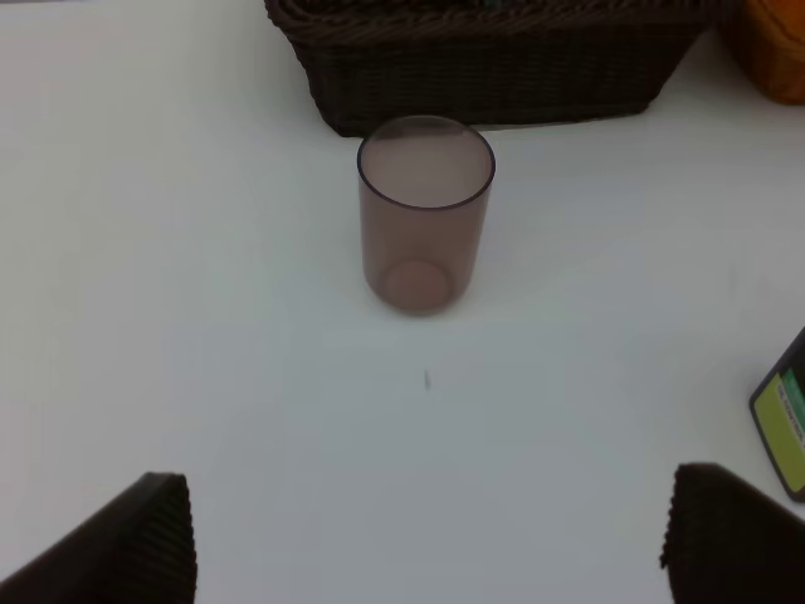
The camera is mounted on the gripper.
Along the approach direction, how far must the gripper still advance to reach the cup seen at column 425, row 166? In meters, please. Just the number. 0.293
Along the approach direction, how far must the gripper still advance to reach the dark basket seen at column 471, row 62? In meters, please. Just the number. 0.394
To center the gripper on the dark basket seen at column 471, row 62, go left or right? right
